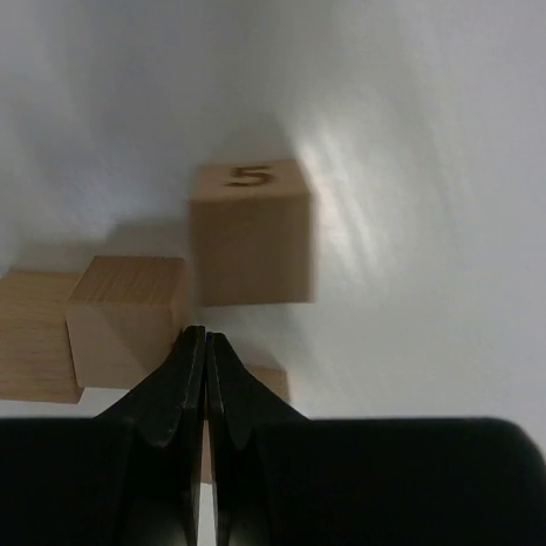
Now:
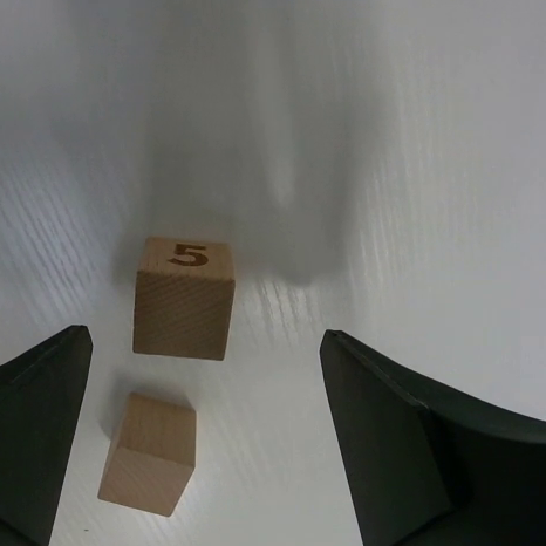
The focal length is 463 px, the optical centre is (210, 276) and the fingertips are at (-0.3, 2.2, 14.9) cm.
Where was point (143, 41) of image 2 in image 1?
out of view
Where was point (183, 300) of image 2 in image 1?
[250, 229]
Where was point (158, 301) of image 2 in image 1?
[220, 235]
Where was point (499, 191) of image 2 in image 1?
out of view
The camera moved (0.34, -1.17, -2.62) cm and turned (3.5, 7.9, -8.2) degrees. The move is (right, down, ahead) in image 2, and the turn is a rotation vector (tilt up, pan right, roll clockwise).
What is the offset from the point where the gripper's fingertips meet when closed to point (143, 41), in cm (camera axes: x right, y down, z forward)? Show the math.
In image 1: out of view, so can't triangulate
Depth ≈ 13.6 cm
Right of the camera = (x - centre x) · depth / focal length = (143 - 210) · 13.6 / 463 = -2.0 cm
Down from the camera = (y - centre y) · depth / focal length = (41 - 276) · 13.6 / 463 = -6.9 cm
From the fingertips = (right, down, depth) - fingertips = (-2.0, -6.9, 13.6) - (-0.3, 2.2, 14.9) = (-1.7, -9.1, -1.3) cm
Between the fingers? no
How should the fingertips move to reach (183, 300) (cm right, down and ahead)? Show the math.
In image 1: (250, 229)
Lens distortion: small
Corrected for the turn = (250, 229) rotated by (-3.5, -7.9, 8.2) degrees = (190, 259)
Disparity in y = 259 - 300 = -41 px
Pixels from centre = 259 - 276 = -17 px
Depth = (focal length · move down - pixels from centre · move ahead) / disparity = (463 · (-1.17) - (-17) · (-2.62)) / (-41) = (-541.71 - 44.54) / (-41) = -586.25 / (-41) = 14.3 cm
Right of the camera = (x - centre x) · depth / focal length = (183 - 210) · 14.3 / 463 = -0.8 cm
Down from the camera = (y - centre y) · depth / focal length = (300 - 276) · 14.3 / 463 = 0.7 cm
From the fingertips = (right, down, depth) - fingertips = (-0.8, 0.7, 14.3) - (-0.3, 2.2, 14.9) = (-0.5, -1.5, -0.6) cm
Between the fingers? maybe
